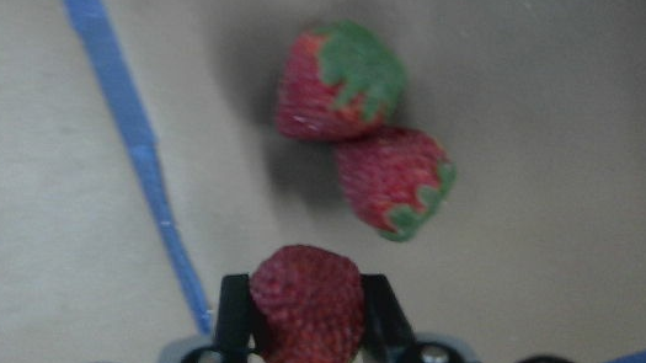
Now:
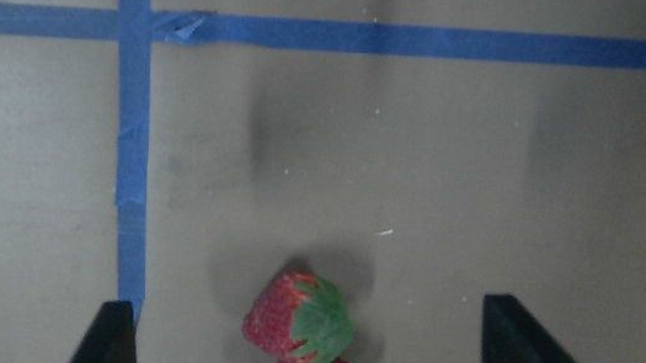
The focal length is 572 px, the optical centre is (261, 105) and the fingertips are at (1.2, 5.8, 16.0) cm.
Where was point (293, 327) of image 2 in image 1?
[322, 71]
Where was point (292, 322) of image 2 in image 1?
[319, 65]
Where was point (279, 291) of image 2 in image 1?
[298, 48]
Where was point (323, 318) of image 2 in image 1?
[354, 46]
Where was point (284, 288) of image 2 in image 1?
[302, 42]
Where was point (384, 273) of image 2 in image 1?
[417, 8]
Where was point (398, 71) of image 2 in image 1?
out of view
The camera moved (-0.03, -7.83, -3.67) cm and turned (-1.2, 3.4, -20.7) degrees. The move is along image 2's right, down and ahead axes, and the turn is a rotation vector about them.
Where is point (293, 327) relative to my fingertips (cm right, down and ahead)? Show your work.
Match in image 1: (322, 71)
Lens distortion: small
With the camera's turn undone = (322, 71) rotated by (1.2, -3.4, 20.7) degrees = (299, 77)
Disparity in y = 77 − 327 = -250 px
Pixels from centre = 77 − 105 = -28 px
Depth = (focal length × move down − pixels from centre × move ahead) / disparity = (572 × (-7.83) − (-28) × (-3.67)) / (-250) = (-4478.76 − 102.76) / (-250) = -4581.52 / (-250) = 18.3 cm
Right of the camera = (x − centre x) × depth / focal length = (293 − 261) × 18.3 / 572 = 1.0 cm
Down from the camera = (y − centre y) × depth / focal length = (327 − 105) × 18.3 / 572 = 7.1 cm
Offset = (right, down, depth) − fingertips = (1.0, 7.1, 18.3) − (1.2, 5.8, 16.0) = (-0.2, 1.3, 2.3) cm
If I closed now, would that point be between the fingertips? no
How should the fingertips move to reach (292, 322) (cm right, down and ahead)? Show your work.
Match in image 1: (319, 65)
Lens distortion: small
With the camera's turn undone = (319, 65) rotated by (1.2, -3.4, 20.7) degrees = (298, 70)
Disparity in y = 70 − 322 = -252 px
Pixels from centre = 70 − 105 = -35 px
Depth = (focal length × move down − pixels from centre × move ahead) / disparity = (572 × (-7.83) − (-35) × (-3.67)) / (-252) = (-4478.76 − 128.45) / (-252) = -4607.21 / (-252) = 18.3 cm
Right of the camera = (x − centre x) × depth / focal length = (292 − 261) × 18.3 / 572 = 1.0 cm
Down from the camera = (y − centre y) × depth / focal length = (322 − 105) × 18.3 / 572 = 6.9 cm
Offset = (right, down, depth) − fingertips = (1.0, 6.9, 18.3) − (1.2, 5.8, 16.0) = (-0.2, 1.1, 2.3) cm
If I closed now, would that point be between the fingertips? no
